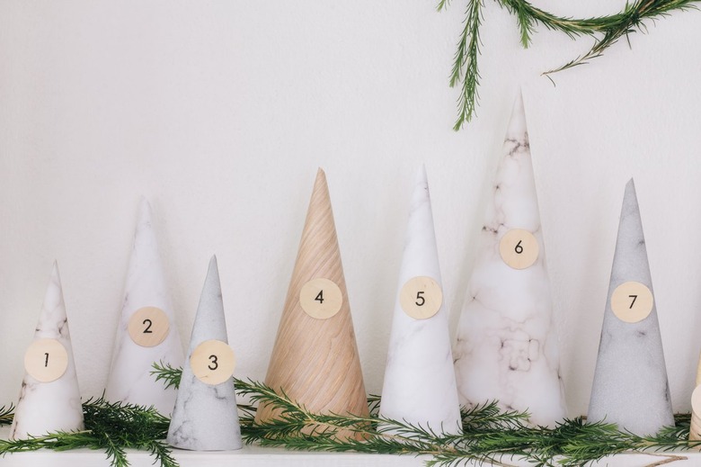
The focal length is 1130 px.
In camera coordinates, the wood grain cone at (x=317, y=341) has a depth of 40.0 inches.
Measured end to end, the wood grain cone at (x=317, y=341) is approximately 9.3 inches.
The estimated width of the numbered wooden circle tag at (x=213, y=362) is 1.6 inches.
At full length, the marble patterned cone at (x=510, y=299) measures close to 11.3 inches.
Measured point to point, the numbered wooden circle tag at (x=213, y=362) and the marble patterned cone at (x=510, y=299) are 11.2 inches apart.
